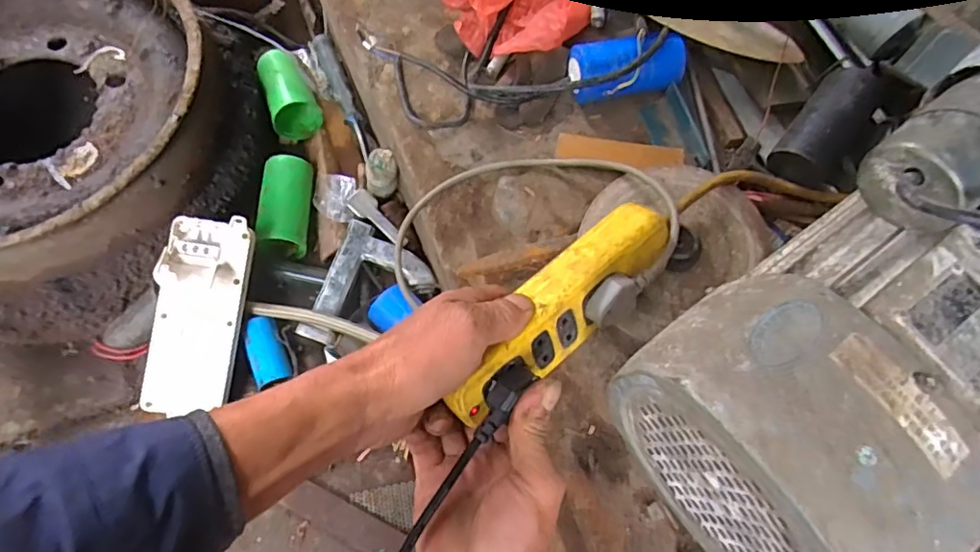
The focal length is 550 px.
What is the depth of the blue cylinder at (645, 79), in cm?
49.8
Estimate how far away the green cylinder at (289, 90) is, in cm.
68.1
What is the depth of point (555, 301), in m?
0.343
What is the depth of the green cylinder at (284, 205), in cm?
63.3
